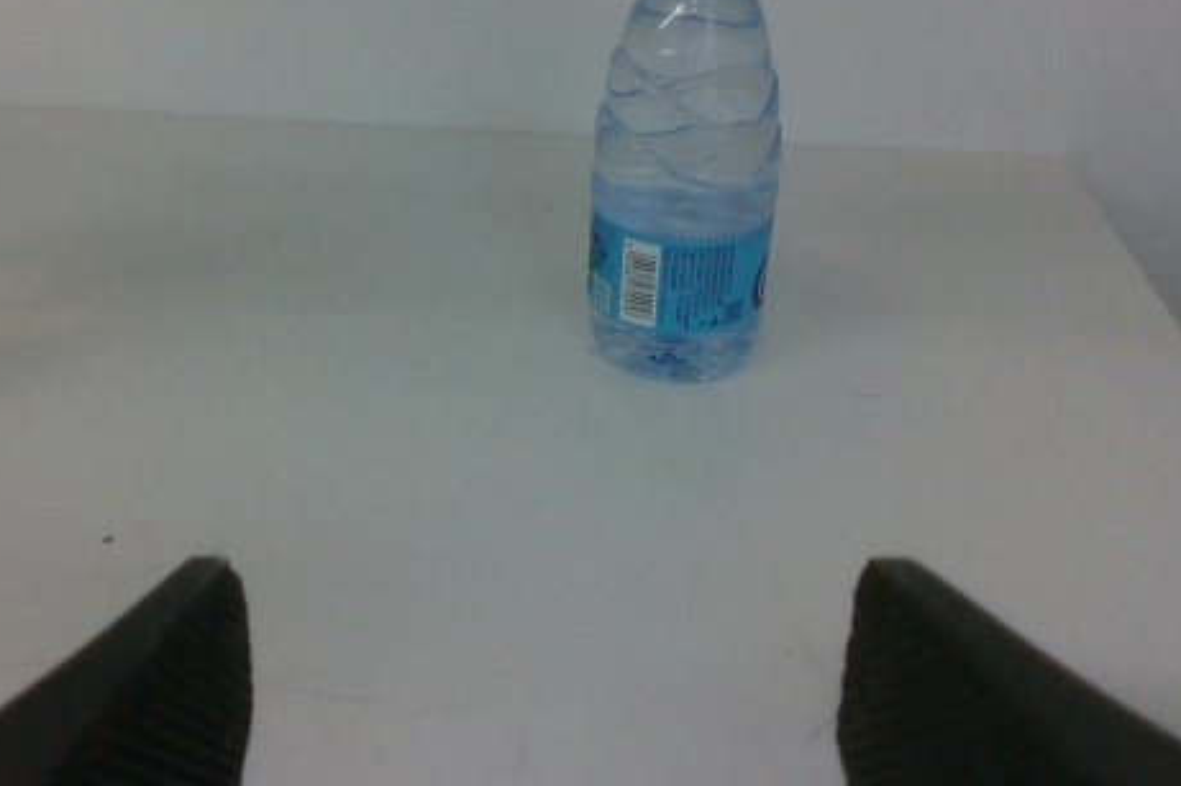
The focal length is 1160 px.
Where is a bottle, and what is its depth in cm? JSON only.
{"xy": [687, 131], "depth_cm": 37.4}
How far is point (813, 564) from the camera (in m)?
0.34
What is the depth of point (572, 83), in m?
0.63
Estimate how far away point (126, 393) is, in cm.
42.4
